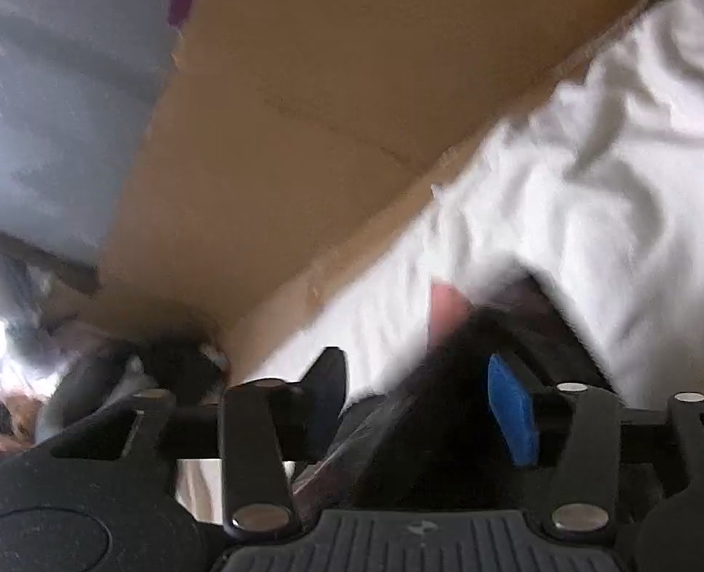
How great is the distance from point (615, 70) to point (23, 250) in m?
0.856

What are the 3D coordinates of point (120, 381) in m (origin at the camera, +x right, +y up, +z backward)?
(-0.406, -0.172, -0.870)

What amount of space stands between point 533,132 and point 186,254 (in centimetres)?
47.6

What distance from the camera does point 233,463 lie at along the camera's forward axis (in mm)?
72

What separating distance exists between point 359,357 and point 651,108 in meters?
0.270

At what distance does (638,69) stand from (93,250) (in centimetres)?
72.6

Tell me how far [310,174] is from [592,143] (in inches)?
10.53

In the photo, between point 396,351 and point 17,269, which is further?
point 17,269

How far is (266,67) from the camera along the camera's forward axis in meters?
0.335

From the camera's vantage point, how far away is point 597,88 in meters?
0.232

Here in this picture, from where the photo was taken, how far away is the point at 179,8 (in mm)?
365

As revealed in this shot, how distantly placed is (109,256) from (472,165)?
0.533 metres

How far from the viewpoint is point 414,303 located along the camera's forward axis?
0.355m

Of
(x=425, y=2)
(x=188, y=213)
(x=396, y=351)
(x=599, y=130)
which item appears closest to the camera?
(x=599, y=130)

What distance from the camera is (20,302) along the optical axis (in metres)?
0.759

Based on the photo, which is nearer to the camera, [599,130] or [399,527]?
[399,527]

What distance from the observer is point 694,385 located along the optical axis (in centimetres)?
16.7

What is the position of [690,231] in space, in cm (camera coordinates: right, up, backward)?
(13.4, 1.9, -18.4)

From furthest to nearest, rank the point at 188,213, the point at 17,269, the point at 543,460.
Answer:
the point at 17,269, the point at 188,213, the point at 543,460

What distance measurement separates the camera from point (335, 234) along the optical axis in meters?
0.531

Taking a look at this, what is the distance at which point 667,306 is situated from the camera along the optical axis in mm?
187

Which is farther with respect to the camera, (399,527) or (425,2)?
(425,2)

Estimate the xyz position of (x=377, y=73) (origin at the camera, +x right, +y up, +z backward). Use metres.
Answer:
(0.014, 0.137, -0.330)
